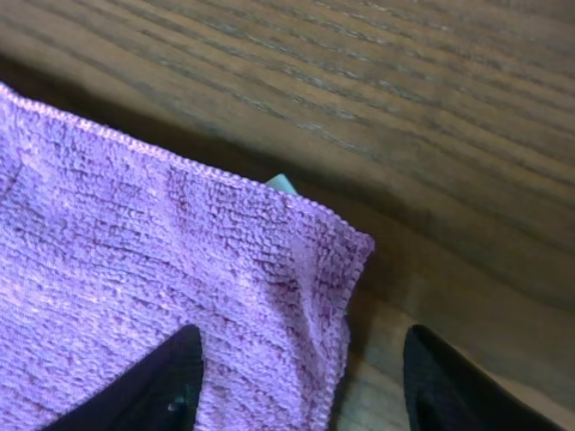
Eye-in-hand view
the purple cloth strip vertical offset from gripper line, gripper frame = 0.7 cm up
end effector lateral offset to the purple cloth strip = 6.8 cm left
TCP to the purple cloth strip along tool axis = 4.4 cm
